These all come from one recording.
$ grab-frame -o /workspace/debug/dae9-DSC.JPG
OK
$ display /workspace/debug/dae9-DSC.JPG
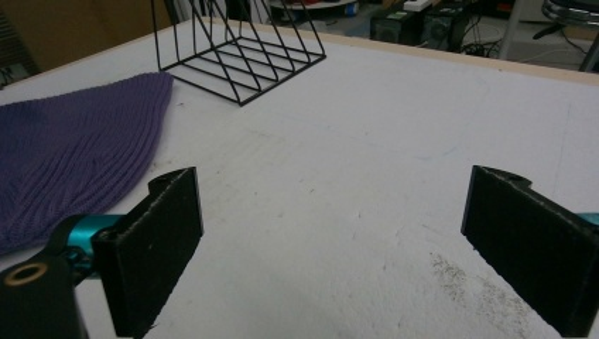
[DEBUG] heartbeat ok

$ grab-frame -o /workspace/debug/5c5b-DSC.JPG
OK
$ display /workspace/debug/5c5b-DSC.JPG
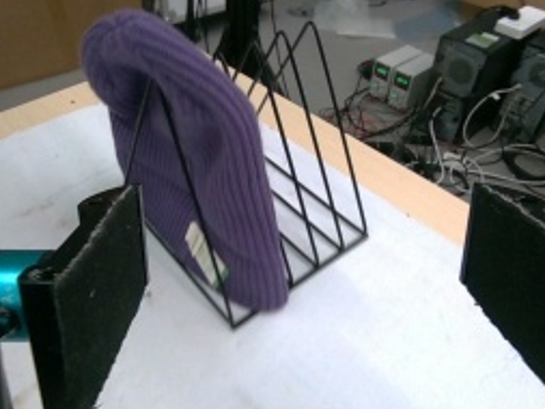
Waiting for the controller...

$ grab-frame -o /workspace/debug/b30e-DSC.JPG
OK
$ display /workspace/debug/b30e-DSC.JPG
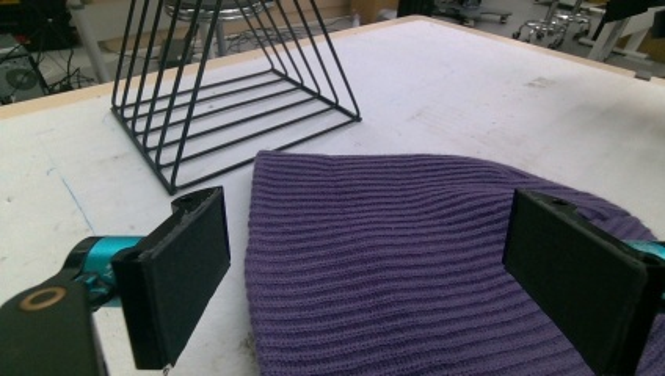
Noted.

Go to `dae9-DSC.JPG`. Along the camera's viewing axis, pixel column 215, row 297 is 7.1 in out.
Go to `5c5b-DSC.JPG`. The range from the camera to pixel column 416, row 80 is 67.4 in.
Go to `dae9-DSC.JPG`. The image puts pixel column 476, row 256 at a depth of 7.3 in.
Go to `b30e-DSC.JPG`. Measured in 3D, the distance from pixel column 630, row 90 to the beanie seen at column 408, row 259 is 18.5 in.
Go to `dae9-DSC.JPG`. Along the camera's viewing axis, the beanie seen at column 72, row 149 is 11.9 in out.
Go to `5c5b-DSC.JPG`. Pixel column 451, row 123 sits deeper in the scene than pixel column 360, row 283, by 46.9 in.
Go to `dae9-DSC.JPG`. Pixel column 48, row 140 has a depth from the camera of 12.6 in.
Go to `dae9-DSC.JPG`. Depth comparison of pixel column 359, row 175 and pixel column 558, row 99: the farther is pixel column 558, row 99.
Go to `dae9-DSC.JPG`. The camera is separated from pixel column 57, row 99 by 15.4 in.
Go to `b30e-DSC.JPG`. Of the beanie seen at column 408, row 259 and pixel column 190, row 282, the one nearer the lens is pixel column 190, row 282.
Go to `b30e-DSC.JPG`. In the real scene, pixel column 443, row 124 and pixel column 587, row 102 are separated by 8.4 in, point to point.
